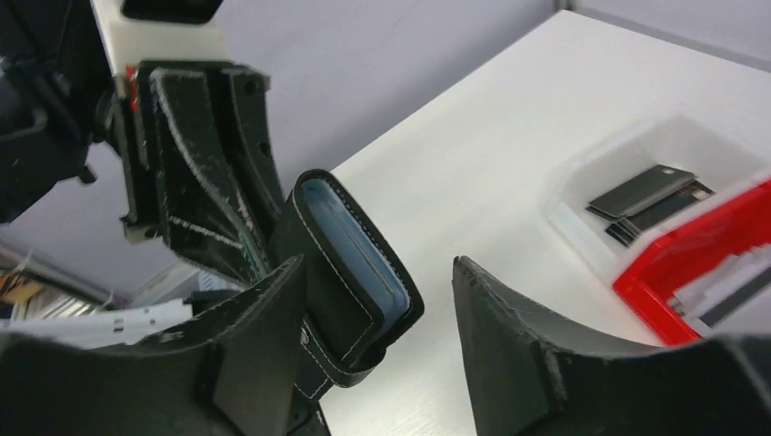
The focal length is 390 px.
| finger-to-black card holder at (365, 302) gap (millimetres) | 16 |
